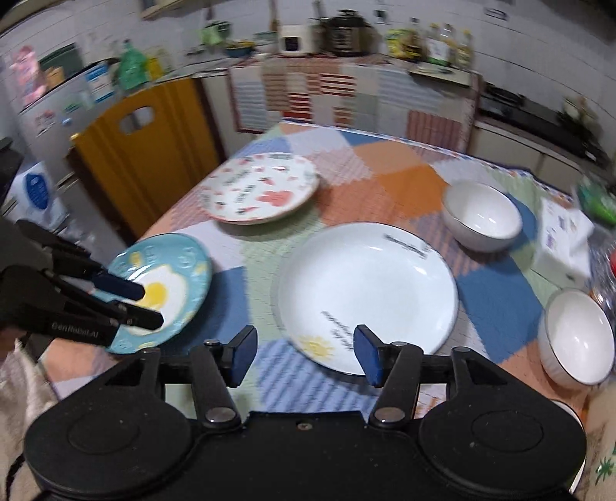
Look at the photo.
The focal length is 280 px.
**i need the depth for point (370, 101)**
around 1.183 m

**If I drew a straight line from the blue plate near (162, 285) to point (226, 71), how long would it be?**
around 1.601 m

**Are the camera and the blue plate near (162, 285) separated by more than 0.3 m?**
yes

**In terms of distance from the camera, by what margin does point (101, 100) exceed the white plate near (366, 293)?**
around 0.552 m

